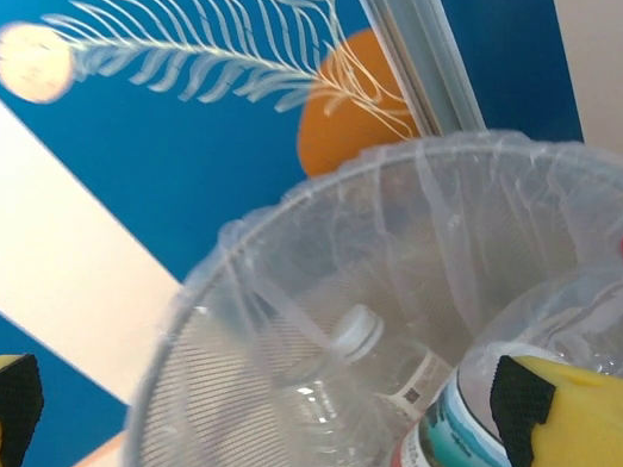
Query: relative to the bag-lined bin at <240, 285>, is the teal-labelled bottle at <466, 440> down or up in the photo
Result: down
Query: Which direction, right or left, would a robot push the teal-labelled bottle at <466, 440> to get it to the bag-lined bin at <240, 285>?
Result: left
Query: Does the teal-labelled bottle at <466, 440> lie closer to the camera than the bag-lined bin at <240, 285>, or farther from it?
Result: closer
